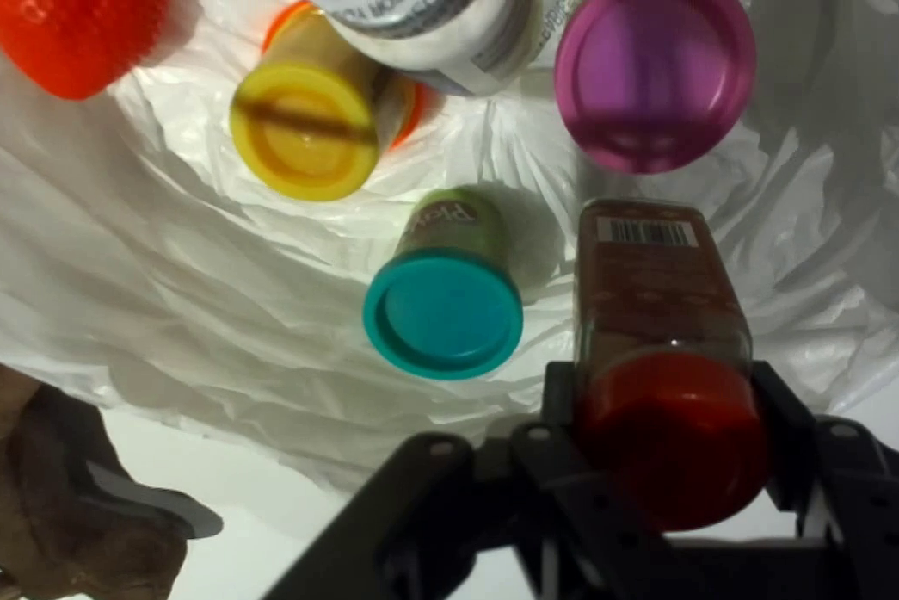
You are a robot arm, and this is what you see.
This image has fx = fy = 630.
<question>Passing an item from the spot of the teal-lidded cup near (442, 302) to the spot of the purple cup near (656, 54), which image direction does it move: right or left?</question>
<answer>Right</answer>
<question>Sweeping your gaze from the left side of the picture, which of the teal-lidded cup near (442, 302) or the purple cup near (656, 54) would you notice later?</question>
<answer>The purple cup</answer>
<question>If you cropped rows off the bottom of the photo one at a time, which of the red-capped jar or the purple cup near (656, 54) would disappear first?</question>
<answer>The red-capped jar</answer>
<question>Pushed sideways the short way to the frame's border, which border does the red-capped jar hit, left or right?</question>
<answer>Right</answer>
<question>Suppose the red-capped jar and the teal-lidded cup near (442, 302) were aligned directly in front of the lens, one behind the other. Which would hide the other, the red-capped jar or the teal-lidded cup near (442, 302)?</question>
<answer>The red-capped jar</answer>
<question>Would the teal-lidded cup near (442, 302) lead if the teal-lidded cup near (442, 302) and the red-capped jar got reeled in toward the camera together?</question>
<answer>No</answer>
